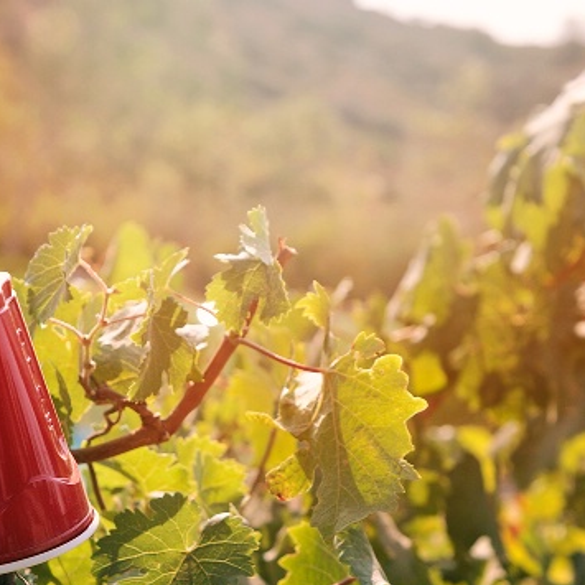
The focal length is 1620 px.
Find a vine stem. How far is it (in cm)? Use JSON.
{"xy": [173, 417], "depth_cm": 85.5}
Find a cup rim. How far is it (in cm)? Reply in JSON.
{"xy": [0, 566], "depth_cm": 73.0}
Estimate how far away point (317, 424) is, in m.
0.822
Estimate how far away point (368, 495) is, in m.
0.816
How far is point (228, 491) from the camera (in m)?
0.960
